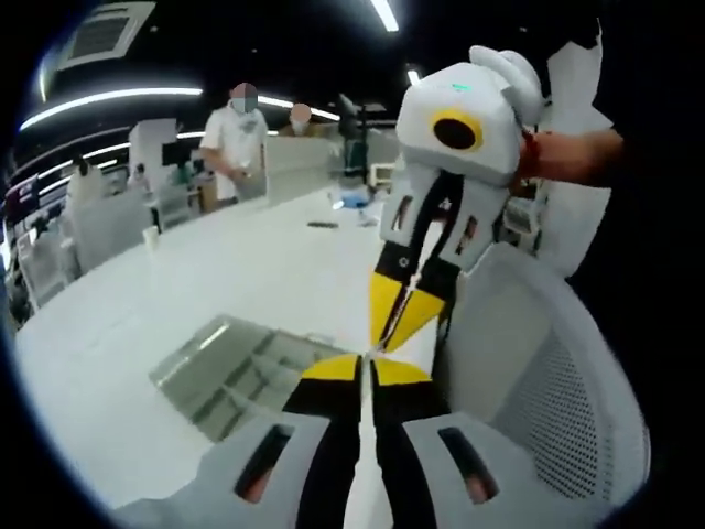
What depth does the camera see the spot at (205,114) at (inches)? Answer: about 130.5 in
Could you figure out which of the spot at (487,122) and the spot at (441,260) is farther away? Answer: the spot at (441,260)
Which is closest to the camera between the spot at (209,257) and the spot at (381,97)? Answer: the spot at (209,257)
Would you say the spot at (264,271) sits under 30 in away from the camera? (Y/N) Answer: Y
How far would I have to move to get from the spot at (487,122) to the spot at (267,395) in a straight line (inches)? Answer: about 12.3 in
